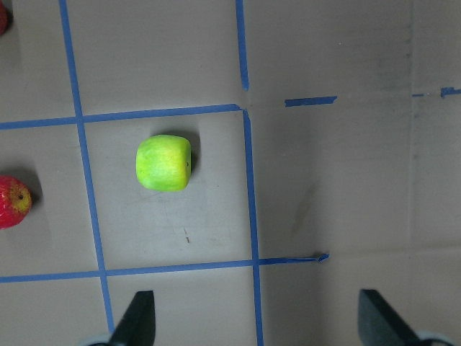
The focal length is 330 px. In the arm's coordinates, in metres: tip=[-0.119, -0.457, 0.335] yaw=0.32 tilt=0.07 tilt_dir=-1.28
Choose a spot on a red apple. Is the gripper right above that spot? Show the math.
Red apple: pixel (15, 194)
Where the gripper would land: (241, 173)
Offset right in the image ~ -0.309 m
Offset up in the image ~ -0.019 m
Image right, in the arm's axes = (cos(yaw), sin(yaw)) = (cos(0.32), sin(0.32)) = (0.949, 0.315)
Image up, in the arm's axes = (-sin(yaw), cos(yaw)) = (-0.315, 0.949)
Move = offset right * image right + offset up * image up = -0.309 * (0.949, 0.315) + (-0.019) * (-0.315, 0.949) = (-0.287, -0.115) m
Target = tip + move = (-0.119, -0.457) + (-0.287, -0.115) = (-0.406, -0.572) m
Length of the move = sqrt((-0.287)**2 + (-0.115)**2) = 0.309 m
Lined up (within 0.02 m)? 0.309 >= 0.02, so no
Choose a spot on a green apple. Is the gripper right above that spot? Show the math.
Green apple: pixel (163, 154)
Where the gripper would land: (241, 173)
Offset right in the image ~ -0.097 m
Offset up in the image ~ 0.037 m
Image right, in the arm's axes = (cos(yaw), sin(yaw)) = (cos(0.32), sin(0.32)) = (0.949, 0.315)
Image up, in the arm's axes = (-sin(yaw), cos(yaw)) = (-0.315, 0.949)
Move = offset right * image right + offset up * image up = -0.097 * (0.949, 0.315) + 0.037 * (-0.315, 0.949) = (-0.104, 0.005) m
Target = tip + move = (-0.119, -0.457) + (-0.104, 0.005) = (-0.223, -0.452) m
Length of the move = sqrt((-0.104)**2 + 0.005**2) = 0.104 m
Lined up (within 0.02 m)? 0.104 >= 0.02, so no
